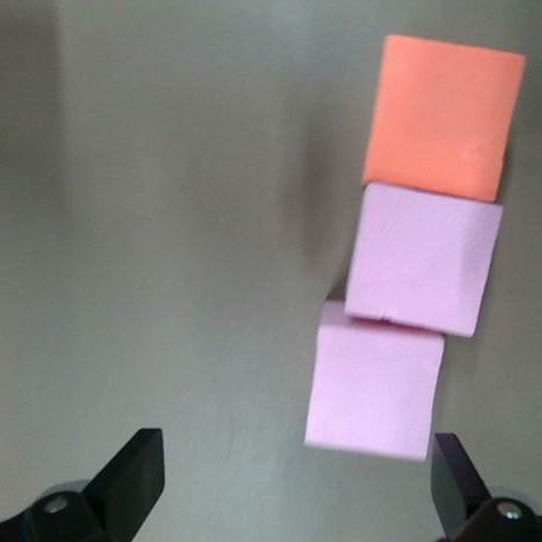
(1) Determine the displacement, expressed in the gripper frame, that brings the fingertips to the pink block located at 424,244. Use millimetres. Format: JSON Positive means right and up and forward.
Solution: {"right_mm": 53, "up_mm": 76, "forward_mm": 42}
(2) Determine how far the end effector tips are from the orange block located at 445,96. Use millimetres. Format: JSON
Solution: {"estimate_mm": 156}
